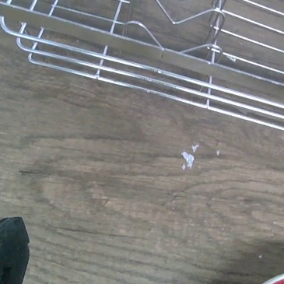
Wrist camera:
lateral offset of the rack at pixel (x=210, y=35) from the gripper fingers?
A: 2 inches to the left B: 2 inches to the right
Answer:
B
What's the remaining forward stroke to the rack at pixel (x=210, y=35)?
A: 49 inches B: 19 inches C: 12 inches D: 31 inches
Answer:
C
